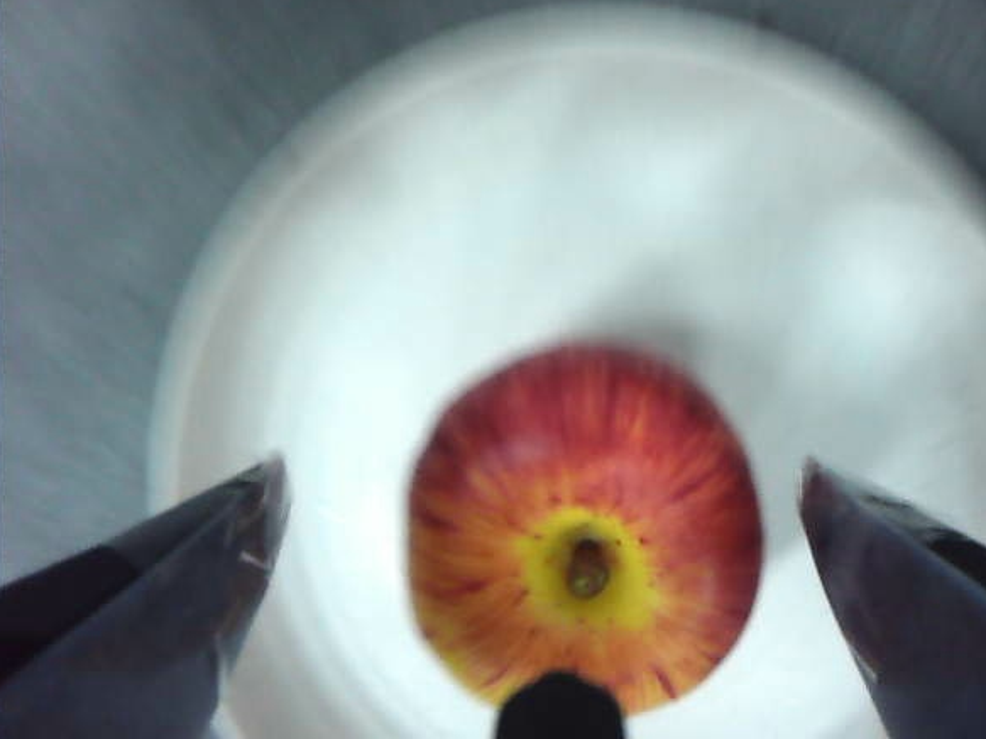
The red-and-yellow apple @ (x=584, y=518) is the target; the vertical direction the cream yellow plate @ (x=330, y=264) needs to travel in the image is down.
To come in line with the gripper, the cream yellow plate @ (x=330, y=264) has to travel across the image to the right.
In the frame, the cream yellow plate @ (x=330, y=264) relative to the red-and-yellow apple @ (x=584, y=518) is on the left.
Pushing the cream yellow plate @ (x=330, y=264) to the red-and-yellow apple @ (x=584, y=518) moves it, in depth from the camera, closer
